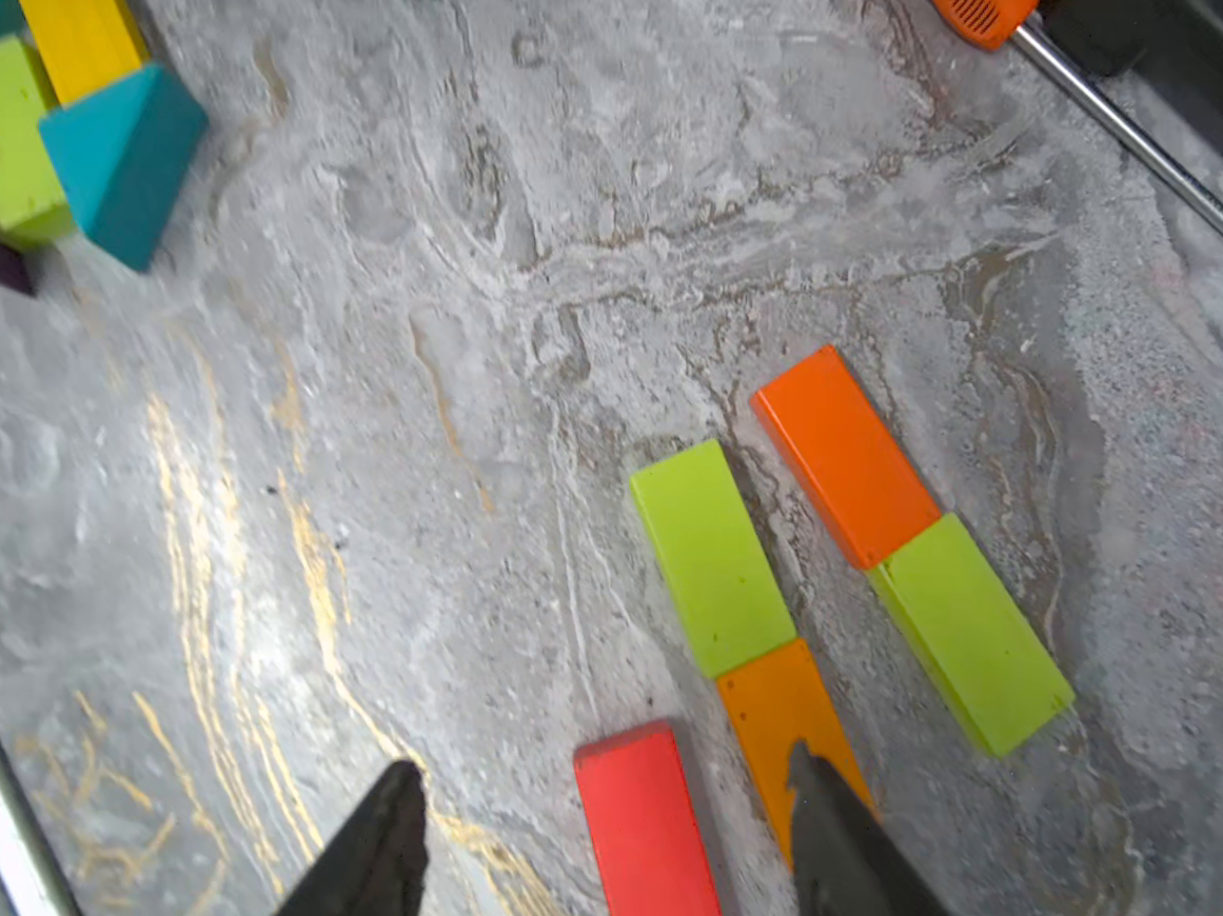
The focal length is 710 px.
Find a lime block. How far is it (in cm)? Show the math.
Location: (970, 636)
Opposite edges: (925, 668), (1018, 606)
Size in pixels = √((1018 - 925)² + (668 - 606)²) = 112 px
Actual size ≈ 3.3 cm
Distance = focal length × actual size / size in pixels = 710 × 3.3 / 112 = 20.9 cm
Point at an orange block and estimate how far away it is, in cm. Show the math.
Location: (844, 454)
Opposite edges: (803, 486), (888, 430)
Size in pixels = √((888 - 803)² + (486 - 430)²) = 102 px
Actual size ≈ 3.1 cm
Distance = focal length × actual size / size in pixels = 710 × 3.1 / 102 = 21.6 cm
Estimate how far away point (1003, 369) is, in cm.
24.1
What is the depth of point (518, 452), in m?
0.227
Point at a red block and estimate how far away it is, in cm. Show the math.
Location: (652, 859)
Opposite edges: (601, 877), (706, 850)
Size in pixels = √((706 - 601)² + (877 - 850)²) = 108 px
Actual size ≈ 3.0 cm
Distance = focal length × actual size / size in pixels = 710 × 3.0 / 108 = 19.7 cm
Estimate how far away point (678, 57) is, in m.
0.258
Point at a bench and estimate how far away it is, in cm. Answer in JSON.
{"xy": [401, 331], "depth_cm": 23.3}
